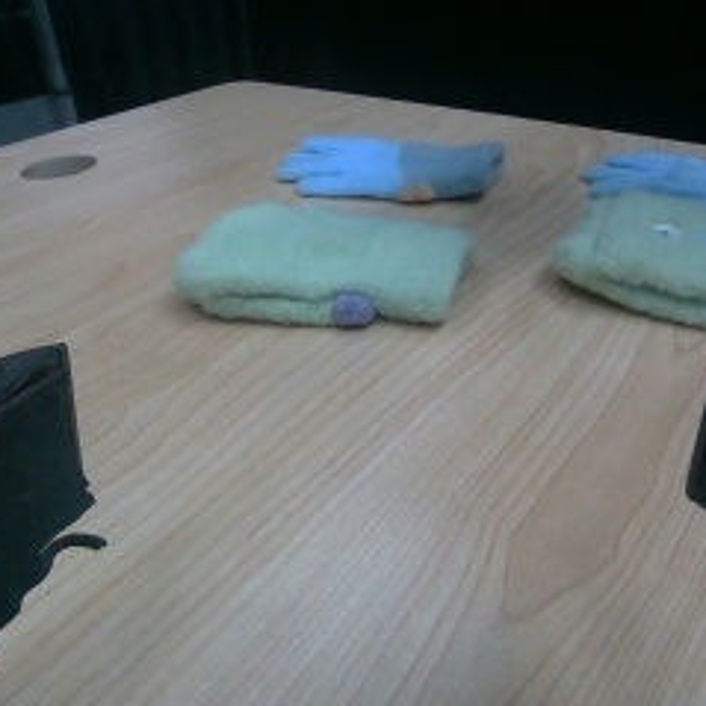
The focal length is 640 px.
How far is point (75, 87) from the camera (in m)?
1.696
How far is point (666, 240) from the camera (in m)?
0.240
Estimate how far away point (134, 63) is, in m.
1.680
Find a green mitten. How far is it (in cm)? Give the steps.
Pixel: (323, 267)
Opposite edges: (183, 257), (460, 276)
Span in pixels = sqrt((460 - 183)^2 + (276 - 257)^2) = 278 px
Real span: about 10.7 cm
Distance = focal length * real span / span in pixels = 640 * 10.7 / 278 = 24.6 cm
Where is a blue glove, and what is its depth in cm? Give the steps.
Pixel: (373, 166)
Opposite edges: (282, 164), (497, 173)
Span in pixels = sqrt((497 - 282)^2 + (173 - 164)^2) = 215 px
Real span: about 12.9 cm
Distance = focal length * real span / span in pixels = 640 * 12.9 / 215 = 38.4 cm
